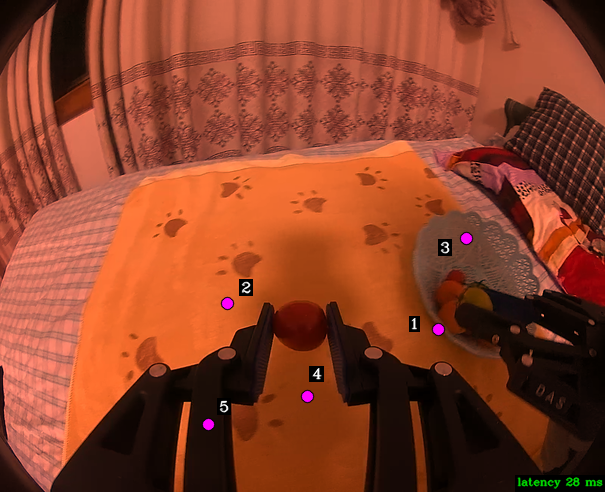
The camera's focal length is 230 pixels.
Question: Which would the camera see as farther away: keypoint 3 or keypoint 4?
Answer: keypoint 3

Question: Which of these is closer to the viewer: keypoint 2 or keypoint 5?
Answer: The nearer one is keypoint 5.

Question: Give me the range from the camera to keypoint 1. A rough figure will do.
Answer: That's 227 millimeters.

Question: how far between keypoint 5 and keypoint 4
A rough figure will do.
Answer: Close to 175 millimeters.

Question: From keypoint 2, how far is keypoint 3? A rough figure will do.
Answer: About 346 millimeters, straight-line.

